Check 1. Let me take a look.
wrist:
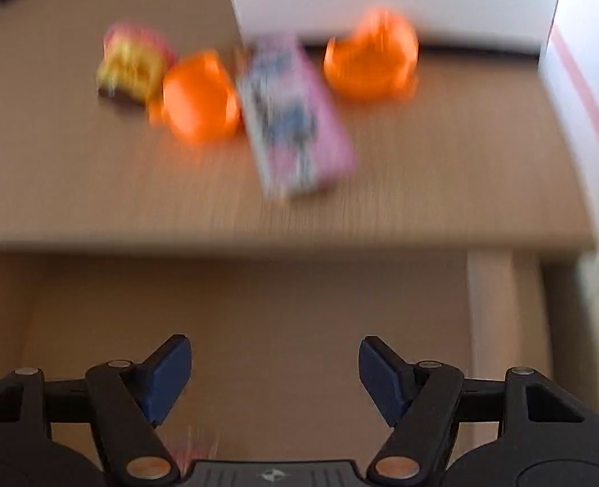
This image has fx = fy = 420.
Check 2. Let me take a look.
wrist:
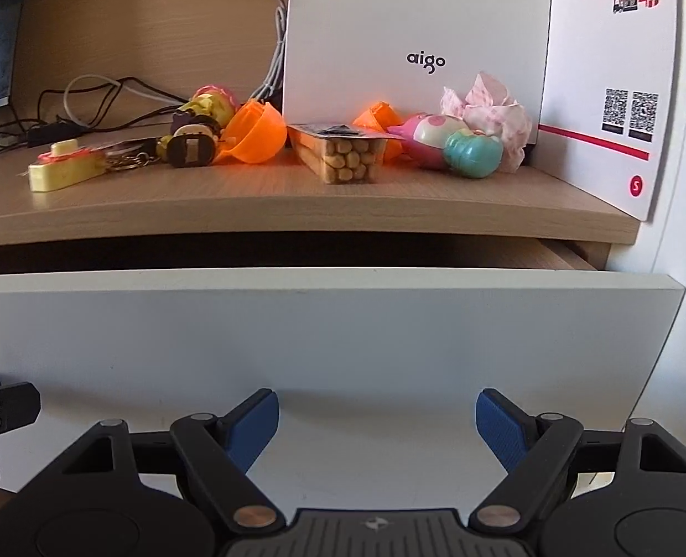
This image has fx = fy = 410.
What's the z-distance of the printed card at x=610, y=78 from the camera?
The camera is 202 millimetres from the printed card at x=610, y=78.

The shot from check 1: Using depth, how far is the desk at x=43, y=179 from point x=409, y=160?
Roughly 272 millimetres in a straight line.

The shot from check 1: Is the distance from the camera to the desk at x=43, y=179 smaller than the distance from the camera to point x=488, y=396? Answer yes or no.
No

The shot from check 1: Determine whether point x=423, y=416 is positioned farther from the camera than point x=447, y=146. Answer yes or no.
No

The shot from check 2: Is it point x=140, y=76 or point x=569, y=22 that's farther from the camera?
I'd go with point x=140, y=76.

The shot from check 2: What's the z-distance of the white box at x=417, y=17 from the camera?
Estimated at 264 millimetres.

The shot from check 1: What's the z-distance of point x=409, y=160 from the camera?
About 237 millimetres from the camera.

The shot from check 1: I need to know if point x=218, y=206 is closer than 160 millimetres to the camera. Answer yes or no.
No

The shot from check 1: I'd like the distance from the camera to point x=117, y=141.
That's 294 millimetres.

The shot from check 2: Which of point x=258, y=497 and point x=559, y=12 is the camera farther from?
The more distant is point x=559, y=12.

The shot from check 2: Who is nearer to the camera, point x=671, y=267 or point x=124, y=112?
Point x=671, y=267 is closer to the camera.

